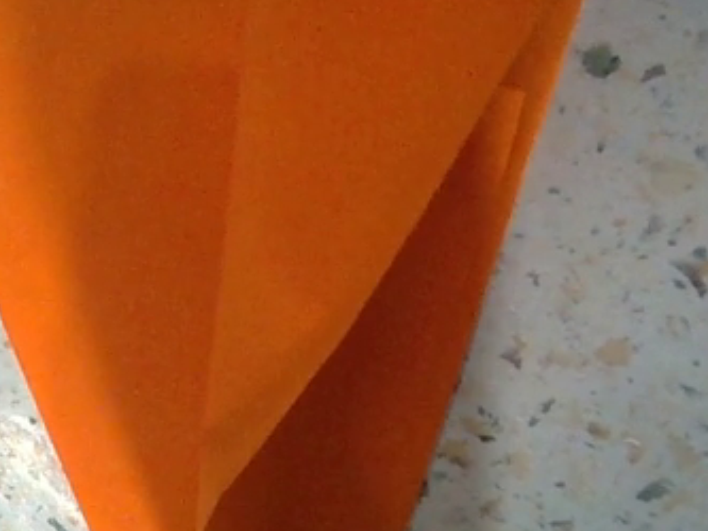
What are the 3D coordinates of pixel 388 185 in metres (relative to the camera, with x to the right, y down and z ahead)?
(0.003, -0.008, 0.091)

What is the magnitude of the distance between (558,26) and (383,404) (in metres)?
0.044

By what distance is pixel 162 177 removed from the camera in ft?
0.324

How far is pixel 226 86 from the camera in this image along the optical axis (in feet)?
0.321

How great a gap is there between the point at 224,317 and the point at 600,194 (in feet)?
0.139

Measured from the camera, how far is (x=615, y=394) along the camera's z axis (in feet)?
0.291

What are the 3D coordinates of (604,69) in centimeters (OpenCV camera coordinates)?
(2.6, -2.0, 9.3)

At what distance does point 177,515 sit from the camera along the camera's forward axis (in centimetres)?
9.4

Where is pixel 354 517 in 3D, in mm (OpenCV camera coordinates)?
(0, 27, 89)

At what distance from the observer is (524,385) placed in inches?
3.56

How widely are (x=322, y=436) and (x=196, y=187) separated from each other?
0.106ft

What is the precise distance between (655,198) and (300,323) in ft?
0.127

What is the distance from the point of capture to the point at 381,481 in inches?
3.50

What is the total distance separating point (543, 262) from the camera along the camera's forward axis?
9.2 cm

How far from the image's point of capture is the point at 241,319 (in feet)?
0.306

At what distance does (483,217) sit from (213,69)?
0.118 ft

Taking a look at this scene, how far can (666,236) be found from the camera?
90mm
